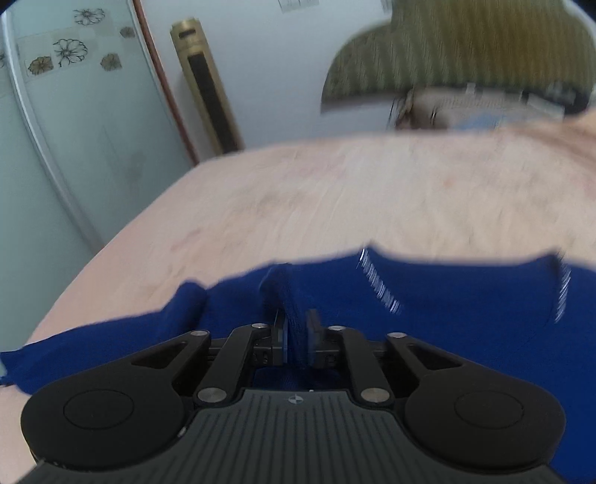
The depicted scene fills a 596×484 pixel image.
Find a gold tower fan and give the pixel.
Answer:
[207, 86]

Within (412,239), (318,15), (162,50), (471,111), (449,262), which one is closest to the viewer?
(449,262)

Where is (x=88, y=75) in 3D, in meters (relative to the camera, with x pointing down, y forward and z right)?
(-0.650, 0.662, -0.775)

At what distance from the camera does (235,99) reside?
3.836ft

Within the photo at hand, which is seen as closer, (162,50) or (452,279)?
(452,279)

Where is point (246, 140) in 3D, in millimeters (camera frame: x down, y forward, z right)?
(-542, 1304, -243)

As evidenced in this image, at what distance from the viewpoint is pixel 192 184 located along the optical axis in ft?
1.814

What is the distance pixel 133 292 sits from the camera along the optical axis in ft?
0.992

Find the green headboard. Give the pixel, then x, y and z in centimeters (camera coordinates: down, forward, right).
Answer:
[465,48], at (-88.6, 81.0, 75.6)

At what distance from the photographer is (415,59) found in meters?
0.909

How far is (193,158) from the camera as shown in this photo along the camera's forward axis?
136.4cm

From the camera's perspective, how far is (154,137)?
107.8 cm

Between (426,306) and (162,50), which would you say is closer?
(426,306)

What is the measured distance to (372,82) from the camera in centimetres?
102.0

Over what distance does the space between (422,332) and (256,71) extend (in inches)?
50.32

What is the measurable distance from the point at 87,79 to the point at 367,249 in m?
1.130

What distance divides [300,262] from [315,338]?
170 mm

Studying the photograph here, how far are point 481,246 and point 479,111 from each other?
2.239 feet

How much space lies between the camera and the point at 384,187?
0.340 m
